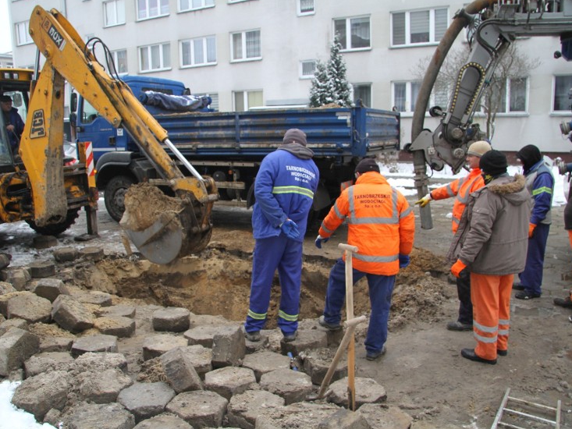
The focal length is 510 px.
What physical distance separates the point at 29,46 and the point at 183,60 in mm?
11670

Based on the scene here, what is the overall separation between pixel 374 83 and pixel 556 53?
12.5 metres

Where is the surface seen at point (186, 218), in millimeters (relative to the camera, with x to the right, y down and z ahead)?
(-1078, 38, 5528)

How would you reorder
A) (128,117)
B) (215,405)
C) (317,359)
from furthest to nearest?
(128,117) → (317,359) → (215,405)

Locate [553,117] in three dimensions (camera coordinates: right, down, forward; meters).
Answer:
(9.05, -3.29, 17.44)

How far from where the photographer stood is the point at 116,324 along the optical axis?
16.0 feet

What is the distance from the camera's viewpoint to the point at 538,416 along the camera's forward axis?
3455 millimetres

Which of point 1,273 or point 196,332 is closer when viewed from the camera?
point 196,332

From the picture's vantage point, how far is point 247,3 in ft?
70.0

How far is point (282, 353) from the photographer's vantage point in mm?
4448

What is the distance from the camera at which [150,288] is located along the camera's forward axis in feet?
23.2

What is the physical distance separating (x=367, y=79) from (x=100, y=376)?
18.0m

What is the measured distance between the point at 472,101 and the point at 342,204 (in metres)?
3.76

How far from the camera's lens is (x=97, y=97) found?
19.8ft

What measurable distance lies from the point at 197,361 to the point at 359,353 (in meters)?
1.46

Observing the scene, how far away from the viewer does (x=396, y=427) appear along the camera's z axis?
125 inches

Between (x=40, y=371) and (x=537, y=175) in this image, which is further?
(x=537, y=175)

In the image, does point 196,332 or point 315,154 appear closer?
point 196,332

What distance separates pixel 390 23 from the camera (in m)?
19.1

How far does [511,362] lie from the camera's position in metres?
4.29

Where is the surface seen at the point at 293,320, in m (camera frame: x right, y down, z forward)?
(0.07, 0.94, 4.52)

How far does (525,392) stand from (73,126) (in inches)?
352

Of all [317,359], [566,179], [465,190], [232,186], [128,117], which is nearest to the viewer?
[317,359]
